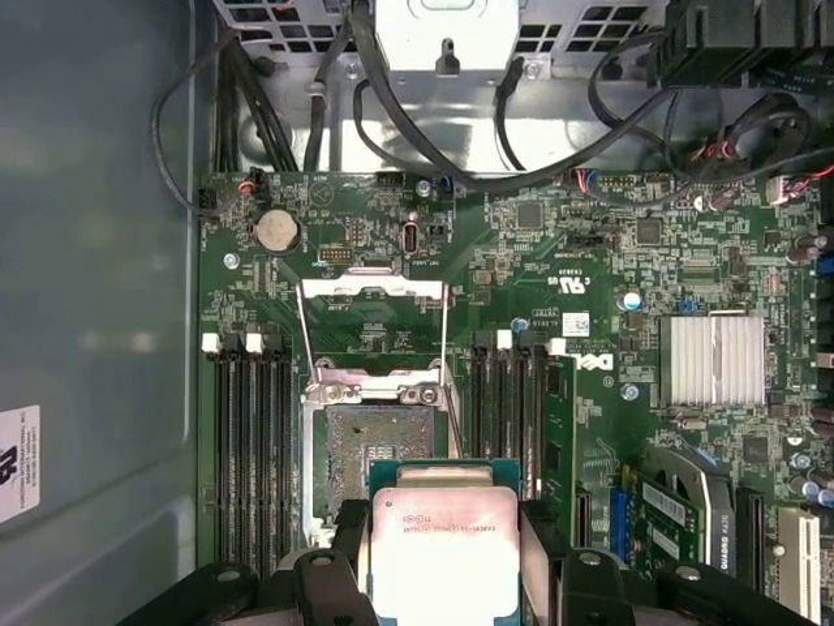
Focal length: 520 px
Tell me how wide the silver cpu cover at (713, 355) is.
I'd put it at 4.7 centimetres.
